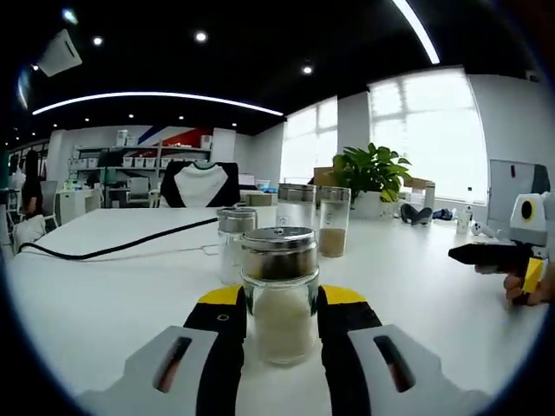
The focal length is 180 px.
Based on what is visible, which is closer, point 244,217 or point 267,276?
point 267,276

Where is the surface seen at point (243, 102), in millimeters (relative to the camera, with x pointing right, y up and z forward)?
(-806, 2105, 3191)

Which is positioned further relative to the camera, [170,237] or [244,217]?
[170,237]

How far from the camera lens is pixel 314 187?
24.2 cm

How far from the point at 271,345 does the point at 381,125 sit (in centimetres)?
285.7

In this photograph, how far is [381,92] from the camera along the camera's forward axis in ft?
6.847

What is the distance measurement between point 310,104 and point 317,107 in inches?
6.83

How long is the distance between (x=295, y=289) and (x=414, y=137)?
259.0 cm

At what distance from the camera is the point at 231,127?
4.859 metres

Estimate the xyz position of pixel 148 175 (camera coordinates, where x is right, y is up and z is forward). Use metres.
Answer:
(-3.385, 0.790, 3.628)

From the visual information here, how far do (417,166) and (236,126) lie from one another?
4.748 metres

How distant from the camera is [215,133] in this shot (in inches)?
181.04

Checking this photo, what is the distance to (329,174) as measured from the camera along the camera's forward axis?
853 millimetres

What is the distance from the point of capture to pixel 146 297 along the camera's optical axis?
0.131 metres

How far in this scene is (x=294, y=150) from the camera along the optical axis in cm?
391.1

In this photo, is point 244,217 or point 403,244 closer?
point 244,217

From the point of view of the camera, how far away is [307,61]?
223.1cm
